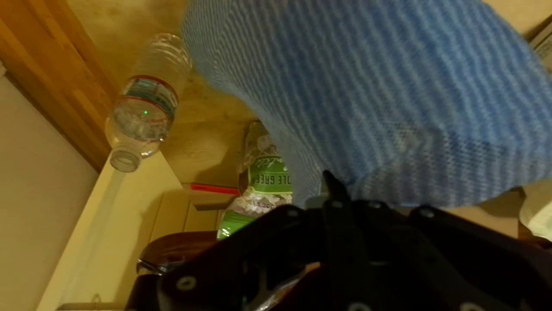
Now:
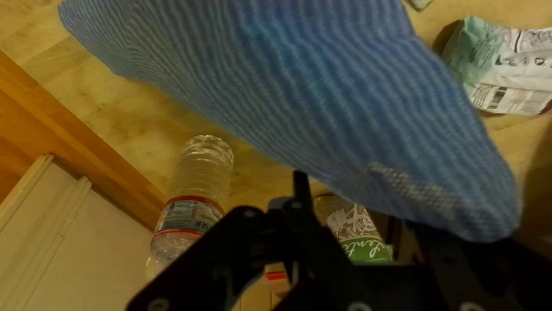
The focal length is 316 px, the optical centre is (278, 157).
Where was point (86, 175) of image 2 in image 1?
[2, 59]
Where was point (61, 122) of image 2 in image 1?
out of view
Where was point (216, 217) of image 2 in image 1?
[172, 102]
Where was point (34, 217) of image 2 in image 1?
out of view
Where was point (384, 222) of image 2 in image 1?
on the gripper
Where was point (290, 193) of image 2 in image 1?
[232, 112]
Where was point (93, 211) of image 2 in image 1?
[3, 101]
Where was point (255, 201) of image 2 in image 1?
[200, 111]
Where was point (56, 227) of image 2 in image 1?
out of view
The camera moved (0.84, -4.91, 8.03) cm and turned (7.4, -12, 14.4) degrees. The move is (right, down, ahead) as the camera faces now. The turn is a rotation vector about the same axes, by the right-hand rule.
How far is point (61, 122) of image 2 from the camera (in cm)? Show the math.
Same point in image 1: out of view, so can't triangulate
Depth ≈ 146.3 cm
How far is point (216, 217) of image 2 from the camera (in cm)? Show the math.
Same point in image 1: (172, 102)
Lens distortion: small
Corrected for the turn = (172, 102) rotated by (-7.4, 12, -14.4) degrees = (237, 163)
Disparity in y = 163 - 217 = -54 px
Pixels from centre = 163 - 157 = 6 px
Depth = (focal length * move down - pixels from centre * move ahead) / disparity = (316 * (-4.91) - 6 * 8.03) / (-54) = (-1551.56 - 48.18) / (-54) = -1599.74 / (-54) = 29.6 cm
